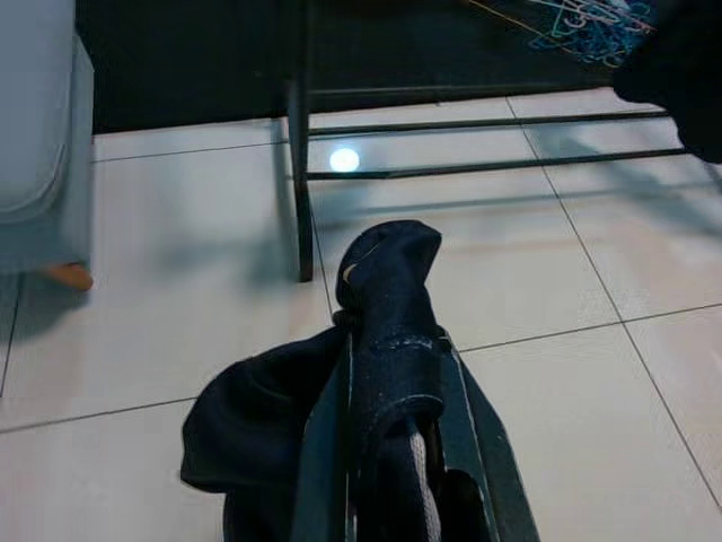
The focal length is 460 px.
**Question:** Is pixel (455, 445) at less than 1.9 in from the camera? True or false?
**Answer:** false

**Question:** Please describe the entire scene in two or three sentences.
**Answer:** A gripper appears at the bottom of the view with dark navy fabric between its jaws, above a floor of pale tiles. A dark metal frame with horizontal bars stands beyond it, and part of a grey upholstered piece of furniture is visible at the left. A tangle of blue and pale strands lies near the top right, against a dark background.

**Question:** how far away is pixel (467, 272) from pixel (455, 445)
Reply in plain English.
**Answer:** Best guess: 32.6 in.

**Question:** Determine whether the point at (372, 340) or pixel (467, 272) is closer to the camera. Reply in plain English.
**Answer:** The point at (372, 340) is closest.

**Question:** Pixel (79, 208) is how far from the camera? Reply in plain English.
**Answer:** About 25.7 in.

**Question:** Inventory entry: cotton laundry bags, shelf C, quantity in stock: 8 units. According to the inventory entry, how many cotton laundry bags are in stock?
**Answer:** There are 8 units in stock.

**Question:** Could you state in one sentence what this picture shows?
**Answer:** The picture shows a gripper with dark fabric between its jaws above a light tiled floor, with a dark metal frame and part of a grey upholstered piece of furniture nearby.

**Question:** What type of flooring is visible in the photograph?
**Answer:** The floor is covered with large, pale, glossy tiles.

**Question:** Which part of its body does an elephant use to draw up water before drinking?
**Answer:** An elephant uses its trunk to draw up water.

